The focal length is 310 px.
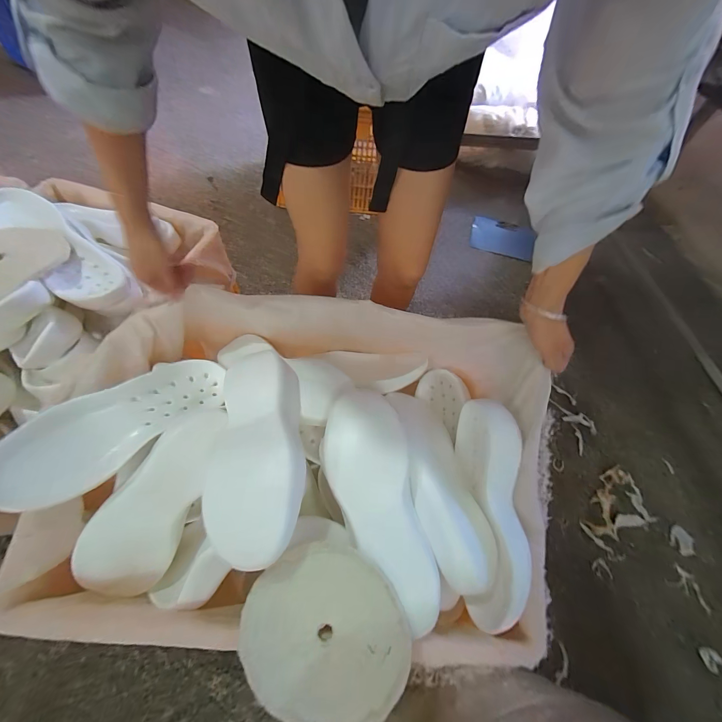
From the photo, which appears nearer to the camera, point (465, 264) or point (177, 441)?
point (177, 441)

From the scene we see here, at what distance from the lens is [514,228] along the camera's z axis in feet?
4.677

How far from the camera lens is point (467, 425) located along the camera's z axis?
19.51 inches

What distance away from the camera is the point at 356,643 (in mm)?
352

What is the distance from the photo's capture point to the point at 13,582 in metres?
0.360

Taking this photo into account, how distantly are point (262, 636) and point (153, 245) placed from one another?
499mm

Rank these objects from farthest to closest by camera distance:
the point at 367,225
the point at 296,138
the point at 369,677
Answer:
the point at 367,225
the point at 296,138
the point at 369,677

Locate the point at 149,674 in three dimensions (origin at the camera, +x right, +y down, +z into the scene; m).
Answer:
(-0.420, 0.623, 0.622)

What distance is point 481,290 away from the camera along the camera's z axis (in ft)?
4.077

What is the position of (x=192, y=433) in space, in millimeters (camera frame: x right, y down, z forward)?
(-260, 112, 484)

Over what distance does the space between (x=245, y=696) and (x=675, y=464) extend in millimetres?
1229

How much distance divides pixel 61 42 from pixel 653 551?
1359 mm

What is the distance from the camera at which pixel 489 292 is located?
1.237m

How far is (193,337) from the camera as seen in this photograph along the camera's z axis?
591 millimetres

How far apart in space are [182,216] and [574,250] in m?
0.752

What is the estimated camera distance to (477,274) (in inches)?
51.03

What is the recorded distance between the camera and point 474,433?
485 millimetres

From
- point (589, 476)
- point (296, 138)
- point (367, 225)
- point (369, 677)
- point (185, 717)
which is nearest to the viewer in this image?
point (369, 677)

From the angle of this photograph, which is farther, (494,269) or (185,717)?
(494,269)

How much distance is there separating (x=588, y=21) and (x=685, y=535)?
1105 millimetres

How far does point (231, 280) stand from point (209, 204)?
2.792ft

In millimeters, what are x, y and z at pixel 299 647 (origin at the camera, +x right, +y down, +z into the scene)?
(-70, 326, 356)

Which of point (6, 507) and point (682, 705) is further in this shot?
point (682, 705)
